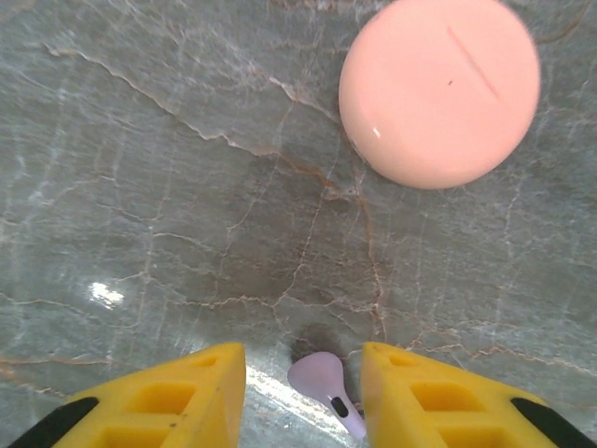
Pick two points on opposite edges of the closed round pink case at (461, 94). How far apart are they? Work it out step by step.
Actual span ≈ 4.8 cm
Edge pixels: (339, 94), (538, 94)
Span in the image = 538 − 339 = 199 px
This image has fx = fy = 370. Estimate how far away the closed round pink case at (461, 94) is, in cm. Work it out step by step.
Depth = focal length × actual span / span in the image = 370 × 4.8 / 199 = 8.9 cm
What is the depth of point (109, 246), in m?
0.111
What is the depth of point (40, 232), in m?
0.111
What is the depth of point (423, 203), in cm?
10.9
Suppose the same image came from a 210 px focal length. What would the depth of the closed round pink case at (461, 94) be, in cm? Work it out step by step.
Depth = focal length × actual span / span in the image = 210 × 4.8 / 199 = 5.1 cm
